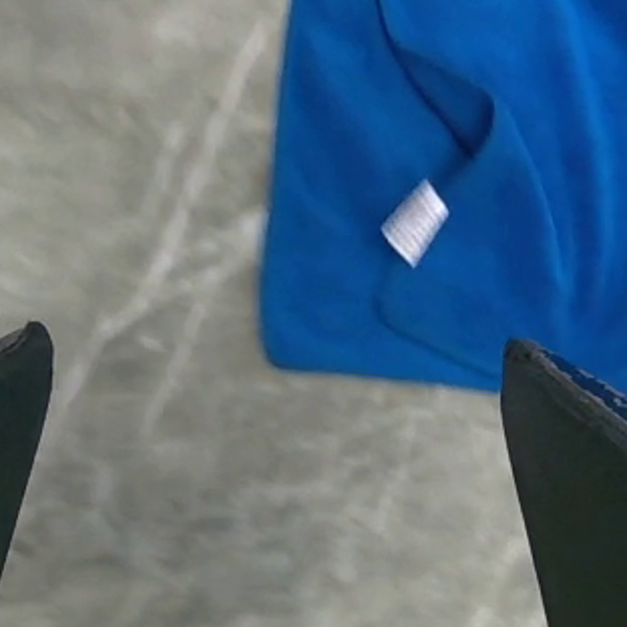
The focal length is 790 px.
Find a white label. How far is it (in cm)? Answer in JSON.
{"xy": [412, 228], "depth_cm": 31.5}
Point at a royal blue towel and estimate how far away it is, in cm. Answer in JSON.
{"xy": [563, 11], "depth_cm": 34.2}
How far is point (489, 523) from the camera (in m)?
0.34
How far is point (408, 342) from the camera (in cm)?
31.8
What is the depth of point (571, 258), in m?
0.35
